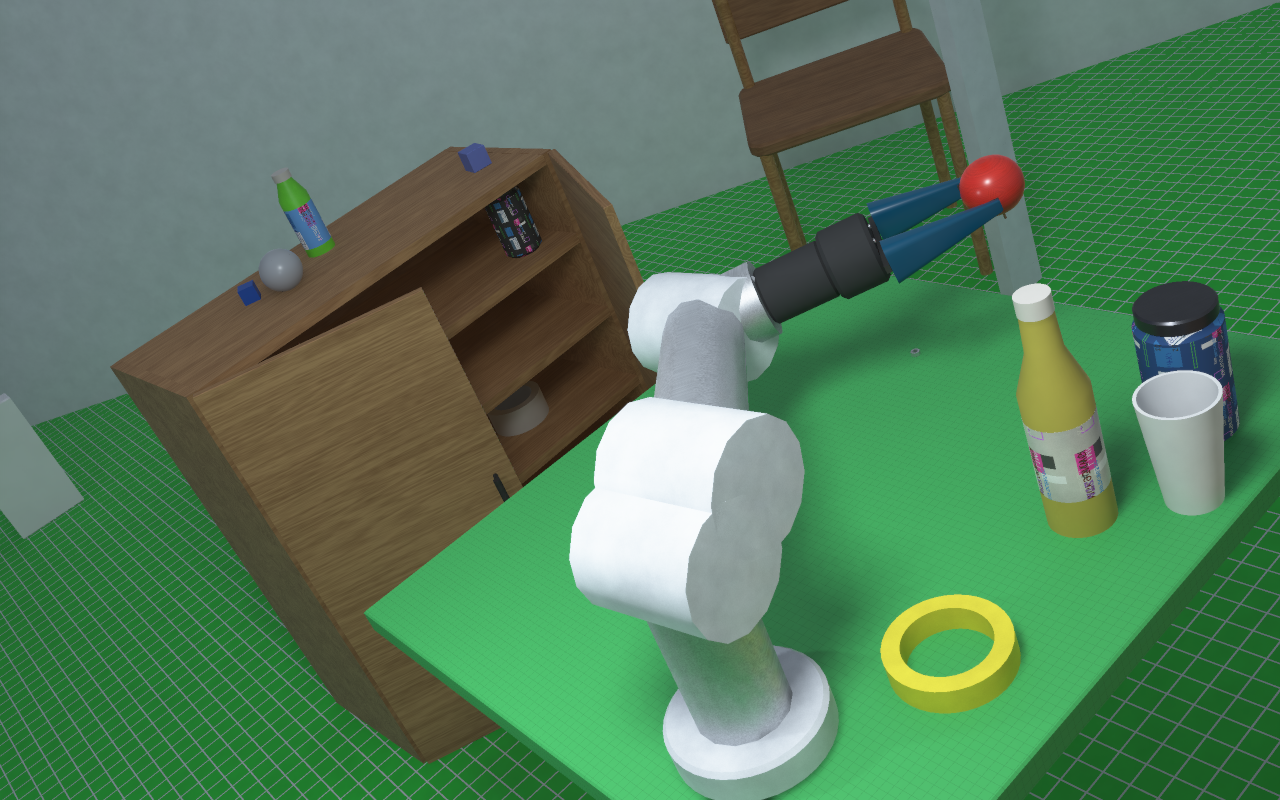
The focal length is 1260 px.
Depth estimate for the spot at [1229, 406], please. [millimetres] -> Approximately 1098 mm.
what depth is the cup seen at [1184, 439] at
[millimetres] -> It's about 1008 mm away.
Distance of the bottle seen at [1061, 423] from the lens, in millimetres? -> Somewhere near 1021 mm.
